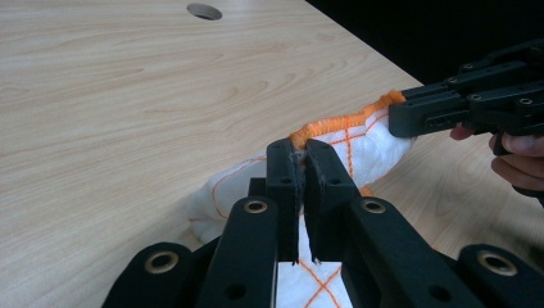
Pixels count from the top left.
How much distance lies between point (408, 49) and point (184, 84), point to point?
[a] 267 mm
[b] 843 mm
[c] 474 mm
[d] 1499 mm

c

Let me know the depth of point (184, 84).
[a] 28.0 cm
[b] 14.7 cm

a

